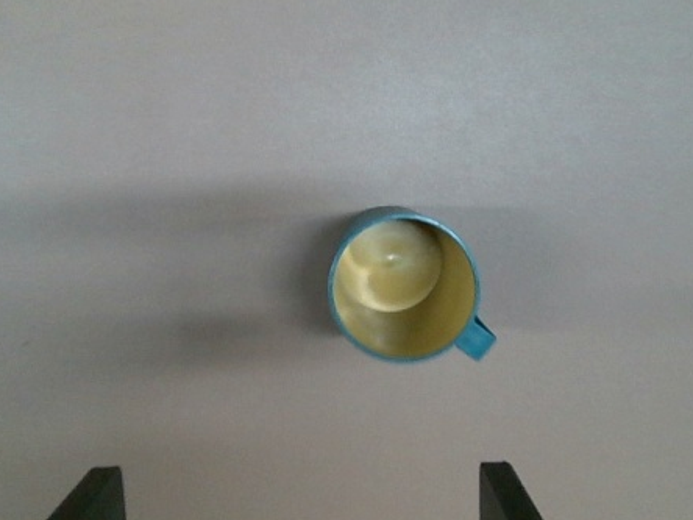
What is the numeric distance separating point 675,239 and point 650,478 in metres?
0.180

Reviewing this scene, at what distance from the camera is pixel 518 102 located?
1.317 feet

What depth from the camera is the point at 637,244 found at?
1.375 ft

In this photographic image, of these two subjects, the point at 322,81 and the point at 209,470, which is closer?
the point at 322,81

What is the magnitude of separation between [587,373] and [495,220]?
0.132m

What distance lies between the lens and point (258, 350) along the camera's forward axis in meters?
0.430

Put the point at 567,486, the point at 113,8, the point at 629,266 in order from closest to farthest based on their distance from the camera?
the point at 113,8
the point at 629,266
the point at 567,486

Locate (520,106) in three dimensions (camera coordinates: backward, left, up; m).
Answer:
(-0.402, -0.116, 0.102)

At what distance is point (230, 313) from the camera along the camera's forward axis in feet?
1.395

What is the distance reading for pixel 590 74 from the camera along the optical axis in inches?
15.69

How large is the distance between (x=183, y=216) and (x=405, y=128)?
0.162 meters

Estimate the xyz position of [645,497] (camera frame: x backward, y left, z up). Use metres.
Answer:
(-0.453, -0.224, -0.178)

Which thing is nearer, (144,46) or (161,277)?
(144,46)

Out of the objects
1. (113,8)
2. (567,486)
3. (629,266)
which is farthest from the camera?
(567,486)

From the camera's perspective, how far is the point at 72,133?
1.321 feet

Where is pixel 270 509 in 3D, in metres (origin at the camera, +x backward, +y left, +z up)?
(-0.452, 0.057, -0.187)

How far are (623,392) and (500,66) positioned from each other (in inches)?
9.80

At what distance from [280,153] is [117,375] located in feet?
0.647

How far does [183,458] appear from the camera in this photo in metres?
0.444

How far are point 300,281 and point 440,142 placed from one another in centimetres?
13.5

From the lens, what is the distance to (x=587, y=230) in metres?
0.417

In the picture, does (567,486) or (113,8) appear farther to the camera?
(567,486)

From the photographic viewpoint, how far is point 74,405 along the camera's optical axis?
1.431 feet
